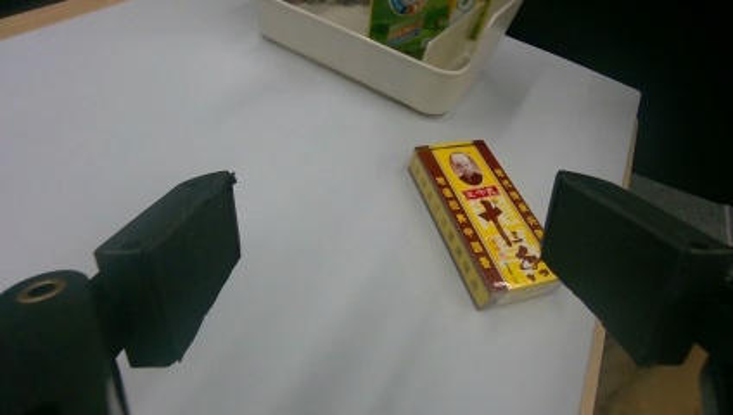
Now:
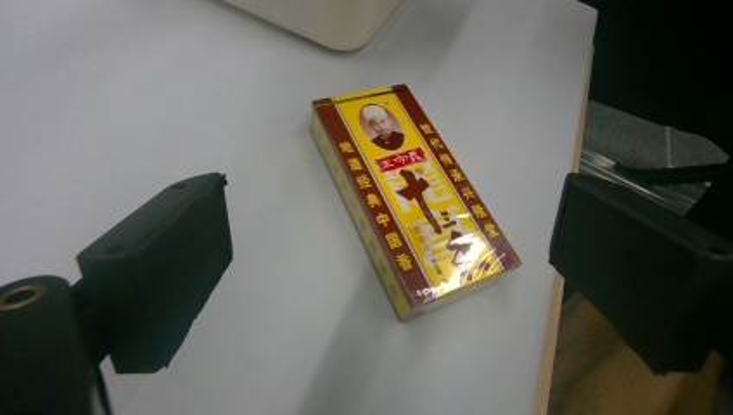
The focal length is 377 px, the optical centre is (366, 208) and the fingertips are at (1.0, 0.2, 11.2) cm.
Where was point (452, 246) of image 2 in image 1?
[519, 256]
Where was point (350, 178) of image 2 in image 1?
[443, 203]
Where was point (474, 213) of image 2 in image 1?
[536, 235]
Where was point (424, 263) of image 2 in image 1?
[499, 265]
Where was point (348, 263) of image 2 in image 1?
[438, 264]
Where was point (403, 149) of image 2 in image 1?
[482, 185]
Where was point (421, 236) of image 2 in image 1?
[497, 246]
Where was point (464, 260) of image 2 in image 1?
[529, 267]
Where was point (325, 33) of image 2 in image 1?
[419, 101]
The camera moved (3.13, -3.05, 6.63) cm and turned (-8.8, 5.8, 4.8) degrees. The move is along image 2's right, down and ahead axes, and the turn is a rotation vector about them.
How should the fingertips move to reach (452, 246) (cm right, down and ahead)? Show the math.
In image 1: (519, 256)
Lens distortion: small
Corrected for the turn = (519, 256) rotated by (8.8, -5.8, -4.8) degrees = (476, 186)
Parallax in y = 186 - 246 = -60 px
Pixels from centre = 186 - 208 = -22 px
Depth = (focal length * move down - pixels from centre * move ahead) / parallax = (377 * (-3.05) - (-22) * 6.63) / (-60) = (-1149.85 - (-145.86)) / (-60) = -1003.99 / (-60) = 16.7 cm
Right of the camera = (x - centre x) * depth / focal length = (452 - 366) * 16.7 / 377 = 3.8 cm
Down from the camera = (y - centre y) * depth / focal length = (246 - 208) * 16.7 / 377 = 1.7 cm
From the fingertips = (right, down, depth) - fingertips = (3.8, 1.7, 16.7) - (1.0, 0.2, 11.2) = (2.8, 1.5, 5.5) cm
Is that point where the fingertips would close? no
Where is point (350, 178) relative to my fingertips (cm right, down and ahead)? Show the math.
In image 1: (443, 203)
Lens distortion: small
Corrected for the turn = (443, 203) rotated by (8.8, -5.8, -4.8) degrees = (402, 140)
Parallax in x = 402 - 350 = 52 px
Pixels from centre = 402 - 366 = 36 px
Depth = (focal length * move right - pixels from centre * move ahead) / parallax = (377 * 3.13 - 36 * 6.63) / 52 = (1180.01 - 238.68) / 52 = 941.33 / 52 = 18.1 cm
Right of the camera = (x - centre x) * depth / focal length = (350 - 366) * 18.1 / 377 = -0.8 cm
Down from the camera = (y - centre y) * depth / focal length = (178 - 208) * 18.1 / 377 = -1.4 cm
From the fingertips = (right, down, depth) - fingertips = (-0.8, -1.4, 18.1) - (1.0, 0.2, 11.2) = (-1.8, -1.6, 6.9) cm
Is that point where the fingertips would close? no
